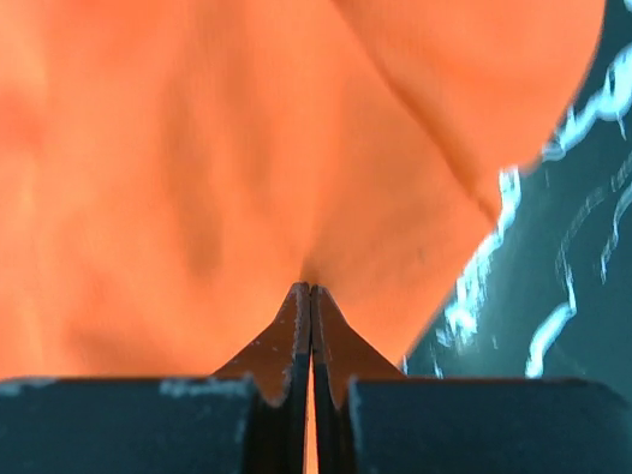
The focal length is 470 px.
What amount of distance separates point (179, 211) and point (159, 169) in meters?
0.015

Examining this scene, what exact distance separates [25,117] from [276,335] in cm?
10.9

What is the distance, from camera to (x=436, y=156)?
0.486ft

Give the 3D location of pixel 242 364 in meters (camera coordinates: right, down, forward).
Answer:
(-0.014, 0.023, 0.086)

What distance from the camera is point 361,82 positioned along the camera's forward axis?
0.459 ft

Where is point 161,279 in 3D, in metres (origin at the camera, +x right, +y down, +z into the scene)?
(-0.052, 0.014, 0.158)

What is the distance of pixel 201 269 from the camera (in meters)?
0.158

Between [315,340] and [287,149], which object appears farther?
[287,149]

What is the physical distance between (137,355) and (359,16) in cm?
13.3

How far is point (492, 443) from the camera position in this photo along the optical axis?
0.031m

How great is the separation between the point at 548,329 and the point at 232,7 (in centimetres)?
16.0

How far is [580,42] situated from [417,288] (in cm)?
9.1

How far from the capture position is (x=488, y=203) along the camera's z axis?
15.7 cm

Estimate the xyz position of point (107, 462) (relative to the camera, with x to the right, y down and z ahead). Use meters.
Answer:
(-0.014, 0.015, 0.031)

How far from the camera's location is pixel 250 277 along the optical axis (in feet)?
0.523

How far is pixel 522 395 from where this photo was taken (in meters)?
0.034

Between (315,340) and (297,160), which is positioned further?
(297,160)

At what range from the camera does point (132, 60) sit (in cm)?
13.7

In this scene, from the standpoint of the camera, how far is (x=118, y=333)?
0.162 meters

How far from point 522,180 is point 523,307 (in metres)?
0.051
